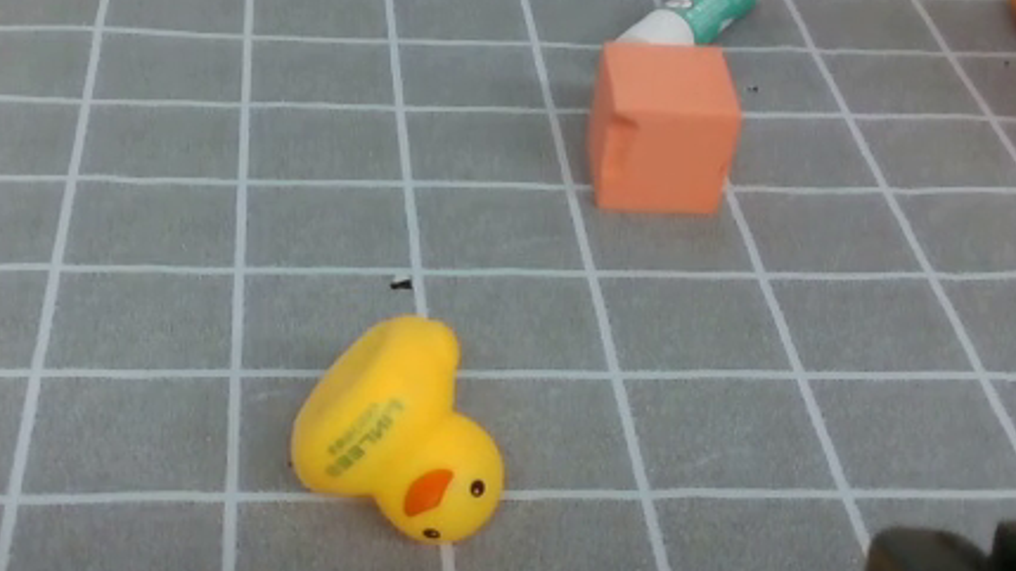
**Tell me the distance between the camera and the rubber duck near (380, 430). Report lengths in inches. Roughly is fine. Spell it out.**
Twelve inches

**Is the breadth of the rubber duck near (380, 430) smaller than 0.7 inches? Yes or no?**
No

